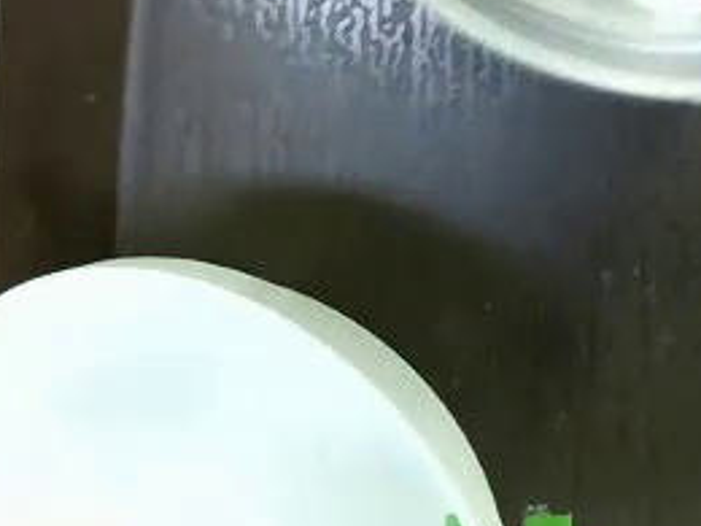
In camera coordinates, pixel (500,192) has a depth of 17.9 cm.
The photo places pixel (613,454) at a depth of 19.2 cm.
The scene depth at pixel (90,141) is 18.6 cm.
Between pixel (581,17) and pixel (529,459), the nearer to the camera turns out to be pixel (581,17).
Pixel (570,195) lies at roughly 17.7 cm from the camera.
